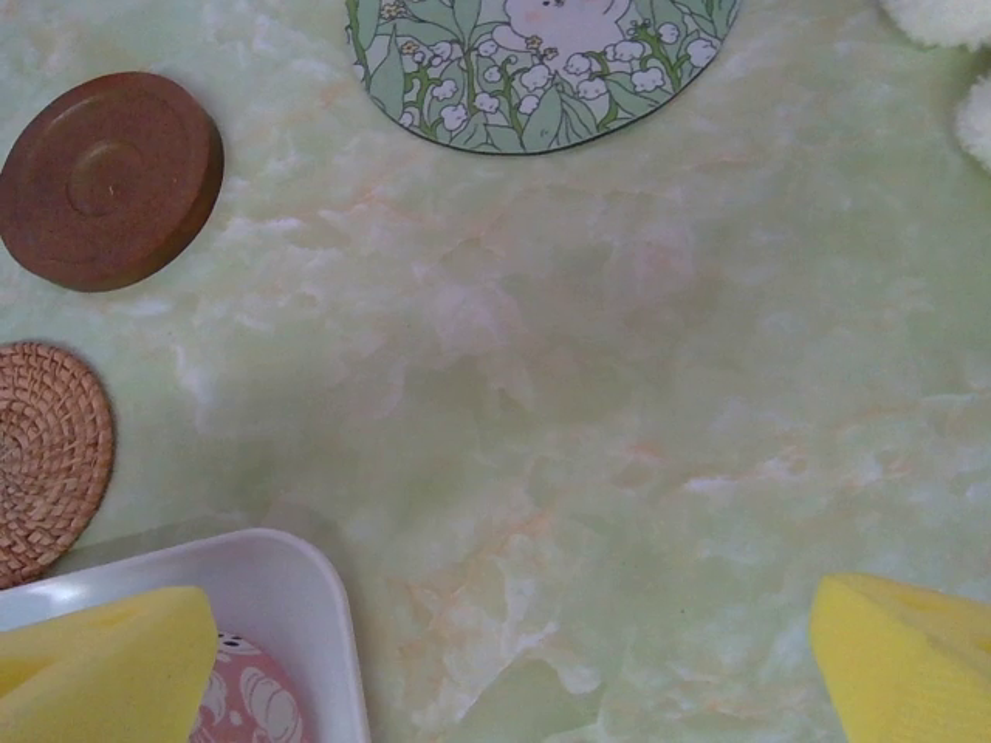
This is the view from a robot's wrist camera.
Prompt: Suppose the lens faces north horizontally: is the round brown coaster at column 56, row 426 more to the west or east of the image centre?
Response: west

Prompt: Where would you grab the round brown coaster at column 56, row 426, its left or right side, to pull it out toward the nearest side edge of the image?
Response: left

